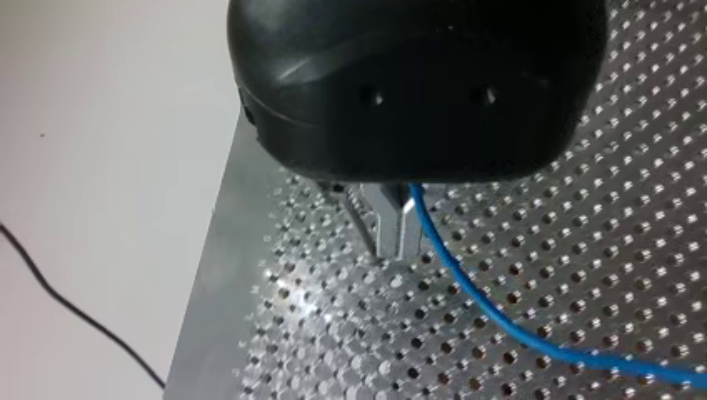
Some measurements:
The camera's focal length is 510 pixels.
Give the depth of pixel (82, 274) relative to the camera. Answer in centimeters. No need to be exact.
41 cm
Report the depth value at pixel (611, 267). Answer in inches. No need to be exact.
13 in
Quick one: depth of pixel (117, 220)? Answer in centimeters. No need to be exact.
42 cm
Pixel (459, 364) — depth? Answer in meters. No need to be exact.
0.34 m
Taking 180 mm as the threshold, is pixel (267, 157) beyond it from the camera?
yes
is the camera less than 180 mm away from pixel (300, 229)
no
